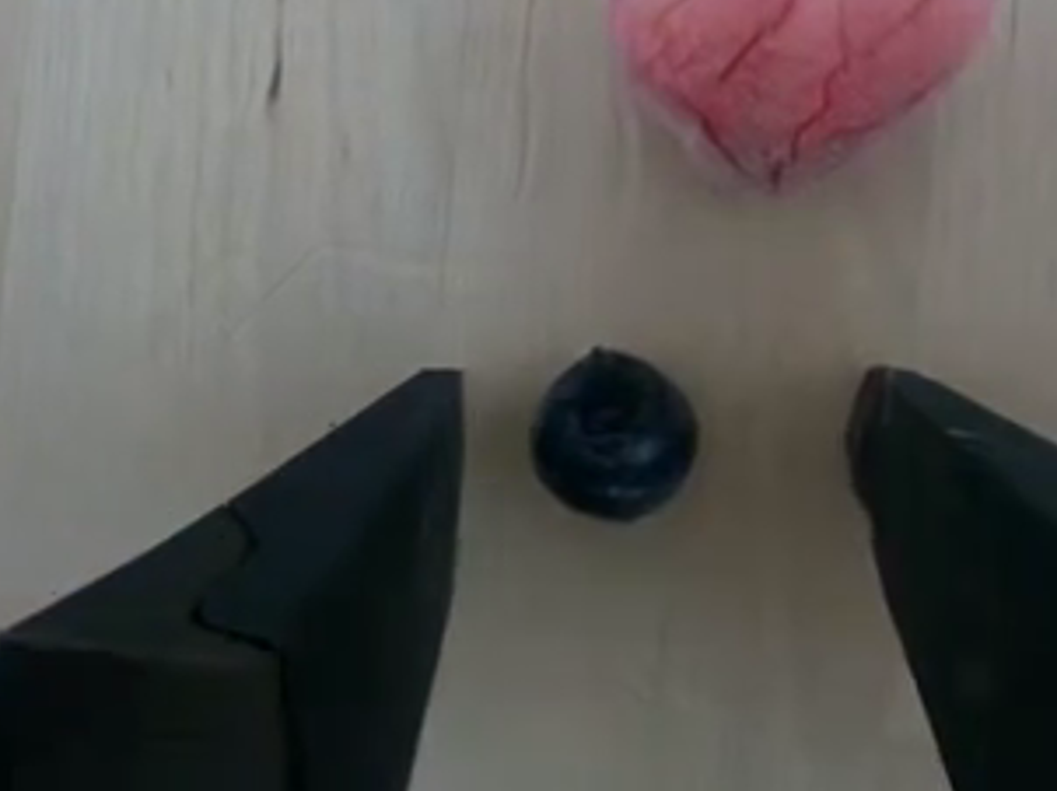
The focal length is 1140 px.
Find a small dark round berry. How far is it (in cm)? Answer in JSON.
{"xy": [614, 428], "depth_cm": 10.4}
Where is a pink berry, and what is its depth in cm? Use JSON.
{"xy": [803, 5], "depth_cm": 8.8}
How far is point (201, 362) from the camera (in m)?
0.11
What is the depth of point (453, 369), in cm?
10.8
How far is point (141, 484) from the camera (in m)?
0.12
